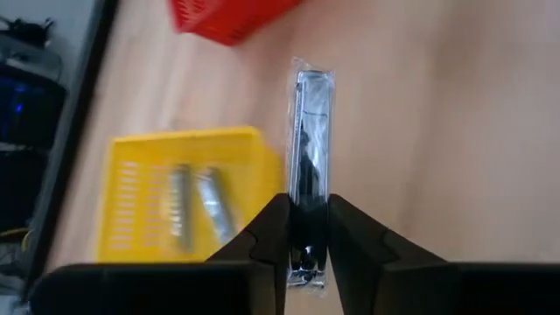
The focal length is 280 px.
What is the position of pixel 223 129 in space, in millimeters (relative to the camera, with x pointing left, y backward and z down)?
(39, -186, -20)

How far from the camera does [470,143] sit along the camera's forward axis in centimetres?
17.1

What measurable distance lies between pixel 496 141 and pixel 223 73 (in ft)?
0.727

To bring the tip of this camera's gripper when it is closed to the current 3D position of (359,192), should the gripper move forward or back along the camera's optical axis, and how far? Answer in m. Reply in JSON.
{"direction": "forward", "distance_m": 0.087}

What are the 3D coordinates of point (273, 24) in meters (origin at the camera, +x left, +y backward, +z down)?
(0.008, -0.251, -0.121)

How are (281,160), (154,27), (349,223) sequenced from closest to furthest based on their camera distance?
1. (349,223)
2. (281,160)
3. (154,27)

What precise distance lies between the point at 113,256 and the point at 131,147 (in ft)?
0.306

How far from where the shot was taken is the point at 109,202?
0.236 metres

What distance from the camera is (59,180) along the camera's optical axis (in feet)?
1.160

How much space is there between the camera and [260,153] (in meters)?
0.177

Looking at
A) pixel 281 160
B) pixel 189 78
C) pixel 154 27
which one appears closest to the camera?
pixel 281 160

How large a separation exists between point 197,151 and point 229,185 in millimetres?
39

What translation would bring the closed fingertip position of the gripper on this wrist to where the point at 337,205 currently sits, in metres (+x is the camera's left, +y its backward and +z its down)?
(-0.008, 0.017, -0.004)

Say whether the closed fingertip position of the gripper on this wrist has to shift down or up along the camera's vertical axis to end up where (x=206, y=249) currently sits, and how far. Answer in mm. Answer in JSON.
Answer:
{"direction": "down", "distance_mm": 58}

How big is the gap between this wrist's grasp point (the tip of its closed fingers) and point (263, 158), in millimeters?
80

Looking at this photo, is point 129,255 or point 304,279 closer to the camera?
point 304,279

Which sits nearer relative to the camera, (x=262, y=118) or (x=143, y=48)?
(x=262, y=118)

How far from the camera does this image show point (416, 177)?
0.598 ft

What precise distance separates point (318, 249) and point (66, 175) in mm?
390

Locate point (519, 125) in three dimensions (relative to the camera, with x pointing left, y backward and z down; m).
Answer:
(-0.137, -0.162, -0.020)

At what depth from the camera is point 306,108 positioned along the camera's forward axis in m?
0.099

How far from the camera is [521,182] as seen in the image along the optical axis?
0.517ft

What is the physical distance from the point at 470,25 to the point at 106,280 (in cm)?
22.8

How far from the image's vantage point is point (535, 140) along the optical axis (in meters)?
0.158

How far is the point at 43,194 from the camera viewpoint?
0.352 m

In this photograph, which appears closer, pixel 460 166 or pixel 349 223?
pixel 349 223

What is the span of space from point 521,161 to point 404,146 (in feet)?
0.205
